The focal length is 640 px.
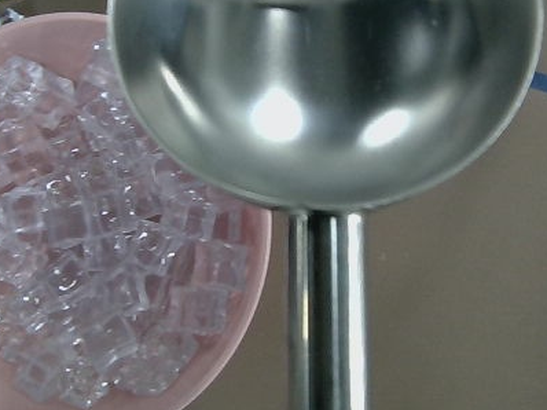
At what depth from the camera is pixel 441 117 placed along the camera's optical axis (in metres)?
0.151

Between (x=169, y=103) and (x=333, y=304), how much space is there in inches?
2.62

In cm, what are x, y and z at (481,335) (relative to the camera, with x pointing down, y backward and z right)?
(7.2, -36.2, 11.6)

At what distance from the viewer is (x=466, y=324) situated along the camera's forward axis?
0.363m

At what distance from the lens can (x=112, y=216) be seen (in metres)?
0.342

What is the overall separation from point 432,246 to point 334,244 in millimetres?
263

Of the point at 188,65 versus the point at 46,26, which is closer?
the point at 188,65

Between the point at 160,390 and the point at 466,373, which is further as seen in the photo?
the point at 466,373

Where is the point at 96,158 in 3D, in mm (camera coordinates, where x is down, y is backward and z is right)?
(-25, -337, -94)

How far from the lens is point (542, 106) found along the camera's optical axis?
359 millimetres

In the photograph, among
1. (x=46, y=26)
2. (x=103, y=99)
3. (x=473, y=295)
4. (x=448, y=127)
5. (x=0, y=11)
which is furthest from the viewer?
(x=0, y=11)

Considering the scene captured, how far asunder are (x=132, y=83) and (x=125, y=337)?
8.01 inches

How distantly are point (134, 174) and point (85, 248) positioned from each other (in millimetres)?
49

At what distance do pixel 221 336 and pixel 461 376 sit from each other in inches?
5.63

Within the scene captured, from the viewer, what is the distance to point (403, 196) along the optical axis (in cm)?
14.3

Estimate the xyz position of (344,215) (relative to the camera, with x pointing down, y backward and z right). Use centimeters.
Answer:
(0.2, -11.6, 1.3)

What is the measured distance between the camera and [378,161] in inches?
5.79

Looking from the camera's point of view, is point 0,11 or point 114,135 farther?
point 0,11

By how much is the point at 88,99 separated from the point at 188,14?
0.624 feet

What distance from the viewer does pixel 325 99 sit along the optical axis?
0.152 meters

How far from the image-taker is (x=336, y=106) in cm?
15.2

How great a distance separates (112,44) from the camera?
151 mm

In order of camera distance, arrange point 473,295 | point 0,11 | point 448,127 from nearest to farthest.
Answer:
point 448,127
point 473,295
point 0,11
